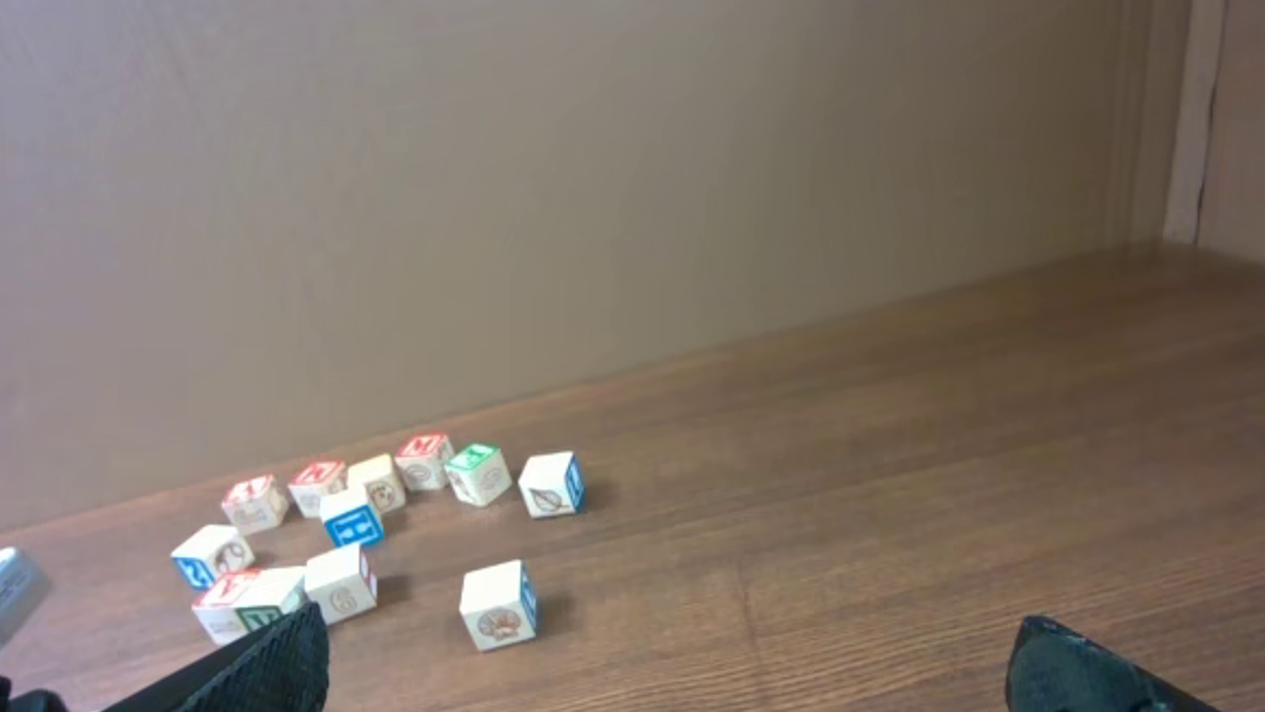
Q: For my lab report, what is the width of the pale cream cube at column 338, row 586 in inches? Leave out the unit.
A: 1.4
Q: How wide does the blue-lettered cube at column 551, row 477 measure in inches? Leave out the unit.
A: 1.5
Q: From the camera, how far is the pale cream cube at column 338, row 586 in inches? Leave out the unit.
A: 15.6
